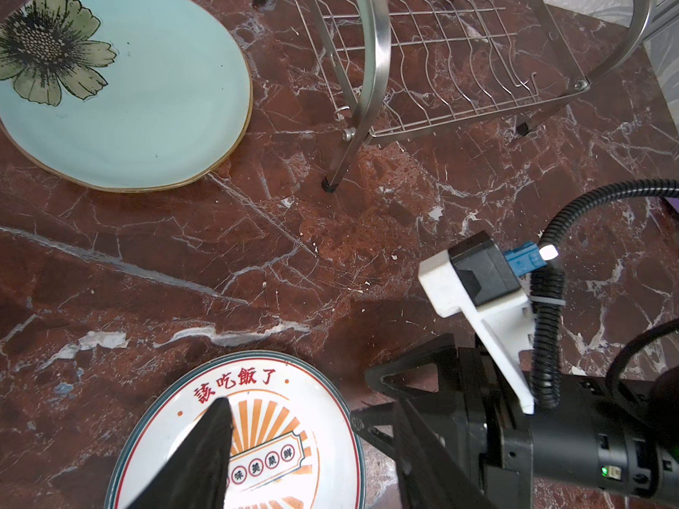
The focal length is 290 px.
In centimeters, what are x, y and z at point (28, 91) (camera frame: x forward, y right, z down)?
(21.0, -25.2, -12.3)

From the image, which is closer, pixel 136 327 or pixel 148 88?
pixel 136 327

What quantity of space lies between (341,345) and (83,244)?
23.1cm

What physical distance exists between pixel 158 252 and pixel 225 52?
0.193 meters

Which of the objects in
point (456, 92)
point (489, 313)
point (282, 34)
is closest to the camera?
point (489, 313)

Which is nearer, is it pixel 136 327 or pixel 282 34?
pixel 136 327

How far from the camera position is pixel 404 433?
0.275ft

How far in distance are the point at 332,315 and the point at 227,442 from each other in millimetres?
187

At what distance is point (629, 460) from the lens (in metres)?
0.156

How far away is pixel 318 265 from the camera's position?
0.278m

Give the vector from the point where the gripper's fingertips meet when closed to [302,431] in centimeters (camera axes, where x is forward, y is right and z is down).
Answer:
(14.3, -2.3, 8.7)

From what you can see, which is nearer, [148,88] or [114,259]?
[114,259]

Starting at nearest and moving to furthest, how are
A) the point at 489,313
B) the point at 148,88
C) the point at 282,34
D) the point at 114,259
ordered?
1. the point at 489,313
2. the point at 114,259
3. the point at 148,88
4. the point at 282,34

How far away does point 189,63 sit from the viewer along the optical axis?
26.7 centimetres

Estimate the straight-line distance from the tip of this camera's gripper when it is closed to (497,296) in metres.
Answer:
0.118

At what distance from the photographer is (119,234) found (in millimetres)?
223

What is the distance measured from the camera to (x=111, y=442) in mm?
194

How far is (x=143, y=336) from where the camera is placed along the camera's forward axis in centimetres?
21.5

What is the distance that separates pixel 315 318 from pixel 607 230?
1.471 ft

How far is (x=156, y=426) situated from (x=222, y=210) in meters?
0.168

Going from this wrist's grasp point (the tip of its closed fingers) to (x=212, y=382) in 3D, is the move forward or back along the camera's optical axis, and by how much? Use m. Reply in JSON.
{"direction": "forward", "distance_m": 0.122}

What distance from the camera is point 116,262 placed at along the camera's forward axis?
21.8 centimetres

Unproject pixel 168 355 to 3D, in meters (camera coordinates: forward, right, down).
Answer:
(0.218, -0.137, 0.076)

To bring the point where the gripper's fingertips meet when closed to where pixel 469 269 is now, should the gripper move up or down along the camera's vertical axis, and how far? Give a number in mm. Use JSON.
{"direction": "up", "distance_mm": 43}

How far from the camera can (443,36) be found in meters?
0.420

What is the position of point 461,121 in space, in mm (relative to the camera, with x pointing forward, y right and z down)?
(265, 108, -111)

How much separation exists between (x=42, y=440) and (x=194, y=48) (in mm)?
329
